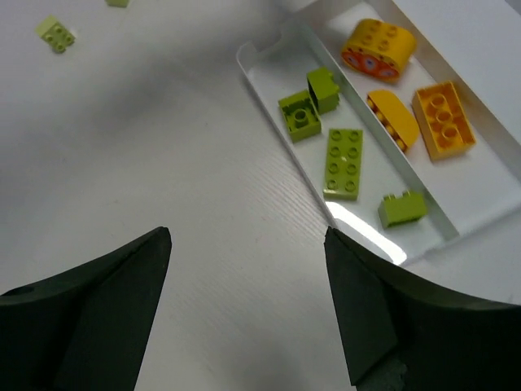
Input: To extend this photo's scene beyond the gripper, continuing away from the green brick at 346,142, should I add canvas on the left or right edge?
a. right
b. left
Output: b
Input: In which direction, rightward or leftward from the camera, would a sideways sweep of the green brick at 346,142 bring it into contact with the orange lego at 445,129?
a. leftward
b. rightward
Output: b
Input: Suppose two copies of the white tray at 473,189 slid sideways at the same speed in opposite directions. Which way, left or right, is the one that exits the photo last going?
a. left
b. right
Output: a
